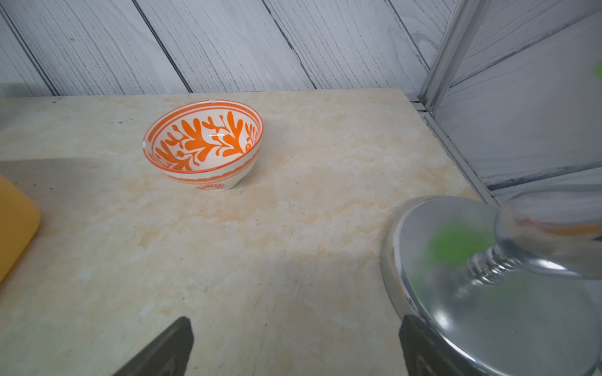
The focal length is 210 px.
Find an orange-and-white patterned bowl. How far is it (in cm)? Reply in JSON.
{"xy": [201, 143], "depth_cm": 25.1}
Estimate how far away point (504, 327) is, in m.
0.140
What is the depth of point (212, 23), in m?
0.328
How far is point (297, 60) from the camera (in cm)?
36.2
